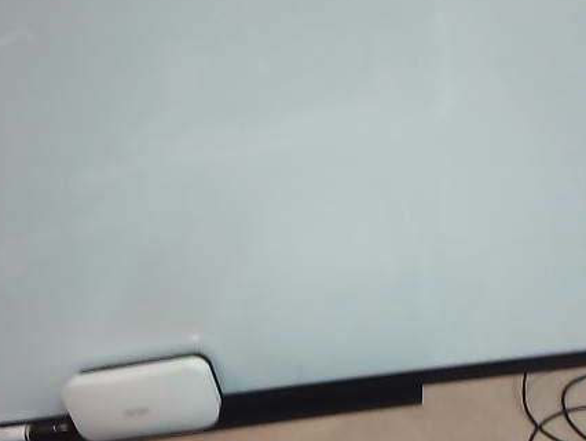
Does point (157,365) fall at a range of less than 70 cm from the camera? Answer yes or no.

Yes.

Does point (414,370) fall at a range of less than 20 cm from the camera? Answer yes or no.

No.

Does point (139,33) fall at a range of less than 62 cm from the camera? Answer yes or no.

Yes.

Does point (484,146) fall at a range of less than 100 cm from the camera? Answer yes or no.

Yes.

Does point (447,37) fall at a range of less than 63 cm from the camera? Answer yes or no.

Yes.

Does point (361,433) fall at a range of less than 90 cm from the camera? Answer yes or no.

No.

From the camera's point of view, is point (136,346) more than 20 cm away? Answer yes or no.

Yes.

